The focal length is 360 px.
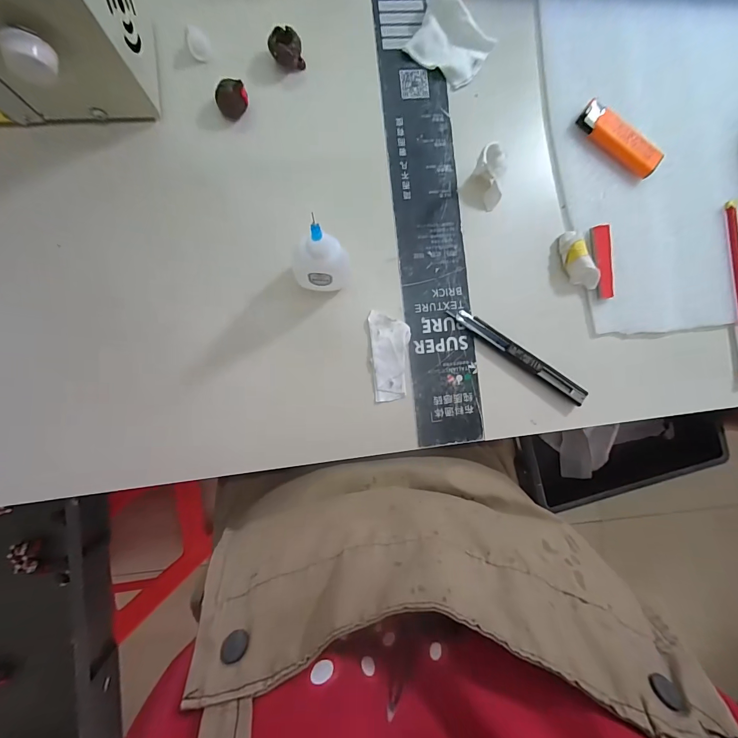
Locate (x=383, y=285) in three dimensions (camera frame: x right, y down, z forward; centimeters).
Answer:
(1.3, -7.2, 31.0)

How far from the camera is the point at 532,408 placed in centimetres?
31.8

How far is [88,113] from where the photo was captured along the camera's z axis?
0.277 metres

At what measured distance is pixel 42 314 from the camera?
0.916 feet

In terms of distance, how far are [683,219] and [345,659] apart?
0.434 meters

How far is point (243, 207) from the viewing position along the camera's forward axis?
29.9 centimetres

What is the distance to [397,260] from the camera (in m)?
0.310

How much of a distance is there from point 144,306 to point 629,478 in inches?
59.63

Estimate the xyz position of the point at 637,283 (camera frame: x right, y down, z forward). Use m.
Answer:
(0.242, -0.077, 0.322)

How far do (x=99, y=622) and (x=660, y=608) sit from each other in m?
2.104

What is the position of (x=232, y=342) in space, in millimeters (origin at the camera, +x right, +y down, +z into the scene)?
(-118, -23, 307)

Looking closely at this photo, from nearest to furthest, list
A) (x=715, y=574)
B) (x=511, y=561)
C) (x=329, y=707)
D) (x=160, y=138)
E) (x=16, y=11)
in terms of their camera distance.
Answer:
(x=329, y=707)
(x=511, y=561)
(x=16, y=11)
(x=160, y=138)
(x=715, y=574)

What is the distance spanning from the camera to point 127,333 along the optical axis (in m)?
0.285

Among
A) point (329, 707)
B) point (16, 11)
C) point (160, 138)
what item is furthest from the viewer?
point (160, 138)

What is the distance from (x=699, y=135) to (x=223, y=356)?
18.74 inches

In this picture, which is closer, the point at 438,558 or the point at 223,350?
the point at 438,558

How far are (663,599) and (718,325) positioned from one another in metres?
1.897

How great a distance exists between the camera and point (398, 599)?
0.149 m

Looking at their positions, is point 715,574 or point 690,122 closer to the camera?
point 690,122

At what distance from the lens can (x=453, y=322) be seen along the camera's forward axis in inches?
12.32

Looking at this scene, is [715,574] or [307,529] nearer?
[307,529]

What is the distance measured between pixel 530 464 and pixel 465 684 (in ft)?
3.136

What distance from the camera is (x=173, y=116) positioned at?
293mm
